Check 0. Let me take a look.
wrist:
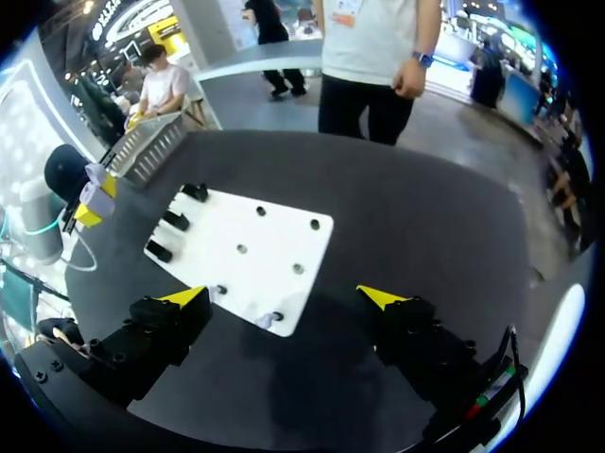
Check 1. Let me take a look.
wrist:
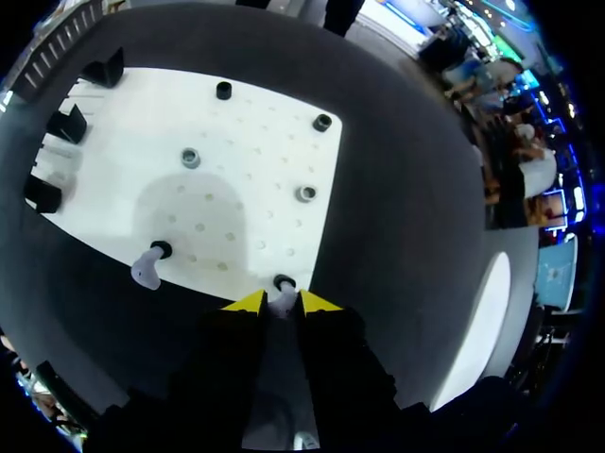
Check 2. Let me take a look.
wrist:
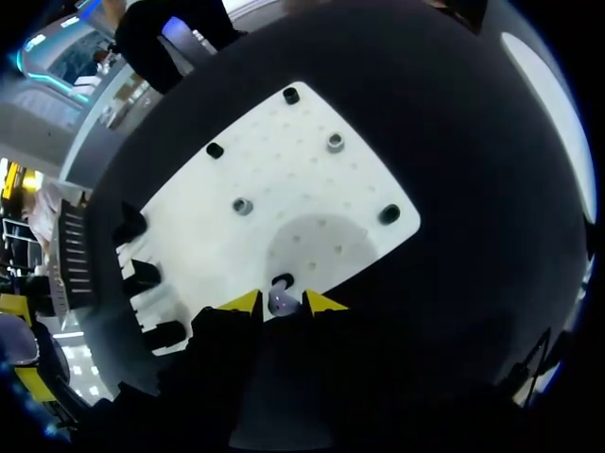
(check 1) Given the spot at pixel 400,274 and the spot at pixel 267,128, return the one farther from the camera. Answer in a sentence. When the spot at pixel 400,274 and the spot at pixel 267,128 are compared by camera distance, the farther is the spot at pixel 400,274.
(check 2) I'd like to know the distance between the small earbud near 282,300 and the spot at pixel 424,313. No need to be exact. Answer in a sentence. A string stretched from the small earbud near 282,300 to the spot at pixel 424,313 would measure 98 millimetres.
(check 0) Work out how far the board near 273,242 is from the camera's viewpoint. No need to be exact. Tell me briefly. The camera depth at the board near 273,242 is 255 millimetres.
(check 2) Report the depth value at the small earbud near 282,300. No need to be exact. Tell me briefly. The small earbud near 282,300 sits 96 millimetres from the camera.
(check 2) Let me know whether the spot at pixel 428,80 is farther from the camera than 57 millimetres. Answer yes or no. yes
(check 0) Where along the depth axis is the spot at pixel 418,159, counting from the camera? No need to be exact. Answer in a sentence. By my estimate, the spot at pixel 418,159 is 282 millimetres from the camera.
